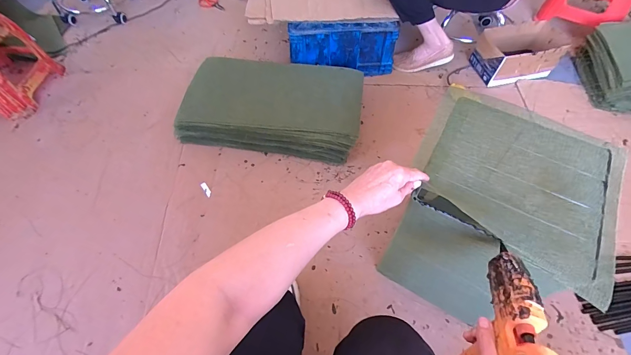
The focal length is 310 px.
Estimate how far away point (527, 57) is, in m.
1.183
